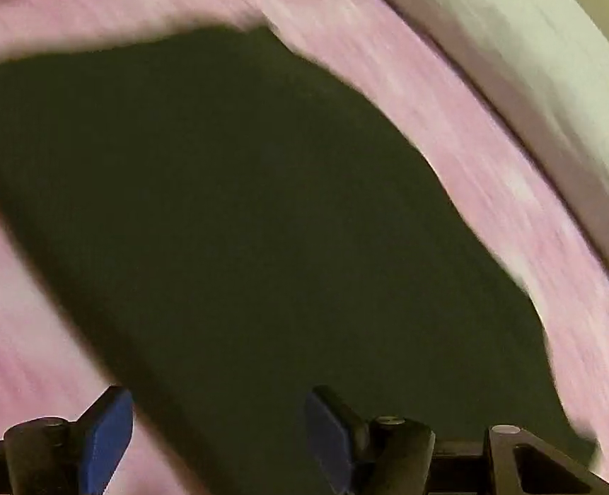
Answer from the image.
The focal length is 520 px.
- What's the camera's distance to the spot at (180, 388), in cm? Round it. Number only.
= 22
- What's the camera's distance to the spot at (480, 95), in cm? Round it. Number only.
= 58
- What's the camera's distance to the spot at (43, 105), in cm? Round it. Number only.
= 25
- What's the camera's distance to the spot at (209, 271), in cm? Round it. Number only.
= 26
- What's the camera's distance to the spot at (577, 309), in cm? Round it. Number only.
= 48
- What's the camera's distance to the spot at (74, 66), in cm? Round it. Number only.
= 27
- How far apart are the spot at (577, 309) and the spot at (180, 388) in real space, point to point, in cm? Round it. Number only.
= 43
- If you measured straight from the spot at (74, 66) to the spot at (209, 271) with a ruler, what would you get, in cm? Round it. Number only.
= 15
